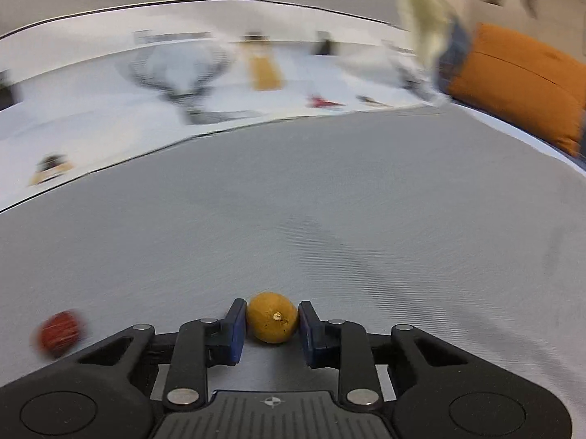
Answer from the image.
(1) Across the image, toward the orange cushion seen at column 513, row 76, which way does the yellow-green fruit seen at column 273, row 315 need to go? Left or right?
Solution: right
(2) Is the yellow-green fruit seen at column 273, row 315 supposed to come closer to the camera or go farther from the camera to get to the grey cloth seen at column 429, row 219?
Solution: farther
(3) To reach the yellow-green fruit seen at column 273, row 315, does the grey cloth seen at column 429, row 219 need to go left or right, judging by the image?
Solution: left
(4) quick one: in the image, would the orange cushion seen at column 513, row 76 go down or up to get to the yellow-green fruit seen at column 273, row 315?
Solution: down
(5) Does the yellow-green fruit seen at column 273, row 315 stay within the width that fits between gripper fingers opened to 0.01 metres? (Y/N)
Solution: N
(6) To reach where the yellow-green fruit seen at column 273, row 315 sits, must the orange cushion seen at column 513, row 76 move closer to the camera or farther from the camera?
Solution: closer
